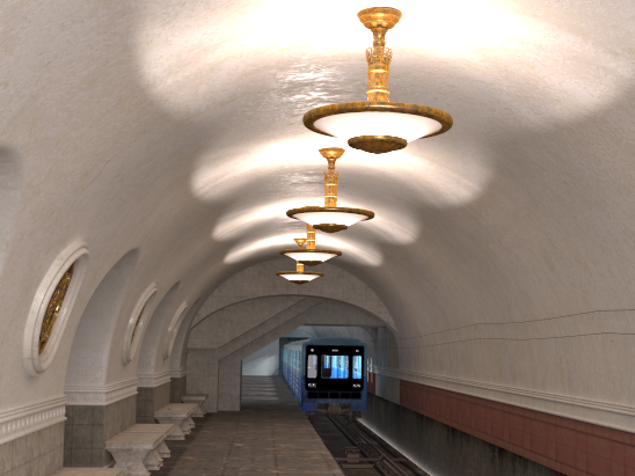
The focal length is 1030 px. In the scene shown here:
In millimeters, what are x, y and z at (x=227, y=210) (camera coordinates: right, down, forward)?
(-1261, -388, 14613)

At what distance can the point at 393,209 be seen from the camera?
594 inches

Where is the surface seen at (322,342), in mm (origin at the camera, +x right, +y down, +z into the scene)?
(174, 3401, 33421)

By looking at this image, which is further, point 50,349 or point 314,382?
point 314,382

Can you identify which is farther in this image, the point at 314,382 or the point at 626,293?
the point at 314,382

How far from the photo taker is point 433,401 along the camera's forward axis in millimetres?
21370

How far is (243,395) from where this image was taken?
121 feet

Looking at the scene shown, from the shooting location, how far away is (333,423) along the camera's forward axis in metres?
39.0

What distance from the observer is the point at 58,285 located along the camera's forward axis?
8.92 metres

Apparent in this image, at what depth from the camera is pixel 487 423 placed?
53.2 ft

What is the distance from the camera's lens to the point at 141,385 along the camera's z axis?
1910 cm

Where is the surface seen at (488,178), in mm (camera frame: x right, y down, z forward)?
(1807, -624, 10809)

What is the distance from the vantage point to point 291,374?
44467 mm

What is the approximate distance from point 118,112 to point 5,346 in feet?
6.78

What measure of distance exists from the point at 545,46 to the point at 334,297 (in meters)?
19.3

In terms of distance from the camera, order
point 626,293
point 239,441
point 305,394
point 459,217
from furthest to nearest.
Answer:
1. point 305,394
2. point 239,441
3. point 459,217
4. point 626,293

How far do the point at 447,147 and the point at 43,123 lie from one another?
525 centimetres

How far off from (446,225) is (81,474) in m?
6.29

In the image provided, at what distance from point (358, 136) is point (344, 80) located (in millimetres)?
2082

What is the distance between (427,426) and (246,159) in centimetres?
1286

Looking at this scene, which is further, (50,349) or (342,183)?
(342,183)

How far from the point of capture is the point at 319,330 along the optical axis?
57.7 metres

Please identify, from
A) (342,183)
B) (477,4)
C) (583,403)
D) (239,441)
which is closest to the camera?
(477,4)
